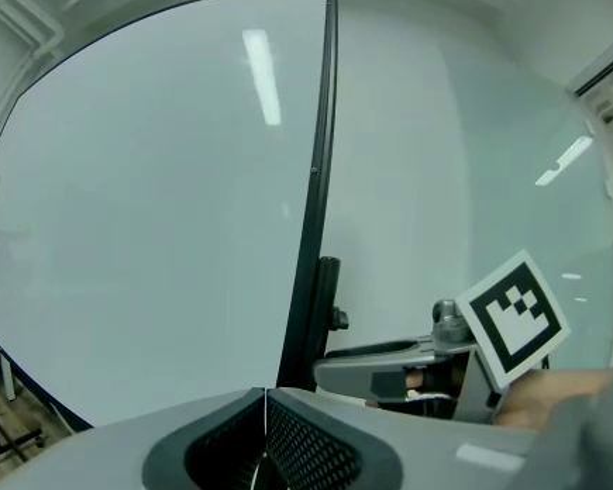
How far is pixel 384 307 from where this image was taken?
0.70 meters

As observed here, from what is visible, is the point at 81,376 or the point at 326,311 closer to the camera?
the point at 326,311

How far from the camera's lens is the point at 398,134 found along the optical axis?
0.82 m

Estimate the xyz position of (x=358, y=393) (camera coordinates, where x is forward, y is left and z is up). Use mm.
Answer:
(139, -45, -111)

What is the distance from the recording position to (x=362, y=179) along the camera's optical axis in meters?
0.78

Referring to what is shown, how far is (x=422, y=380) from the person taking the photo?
0.13 m

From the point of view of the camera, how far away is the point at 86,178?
0.34m

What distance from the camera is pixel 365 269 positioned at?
2.361 feet

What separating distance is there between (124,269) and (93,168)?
0.28 m

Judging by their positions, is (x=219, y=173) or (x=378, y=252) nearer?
(x=219, y=173)

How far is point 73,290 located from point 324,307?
53.7cm

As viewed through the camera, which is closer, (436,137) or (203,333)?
(203,333)

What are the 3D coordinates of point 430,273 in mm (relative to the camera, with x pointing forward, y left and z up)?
(729, -445, -88)

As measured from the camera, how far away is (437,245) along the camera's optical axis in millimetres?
749

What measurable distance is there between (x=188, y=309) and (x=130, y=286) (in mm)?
133

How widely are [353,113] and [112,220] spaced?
2.950 feet

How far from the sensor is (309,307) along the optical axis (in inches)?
6.91

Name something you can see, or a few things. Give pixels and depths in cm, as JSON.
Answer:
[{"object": "whiteboard", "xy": [151, 213], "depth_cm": 33.6}]
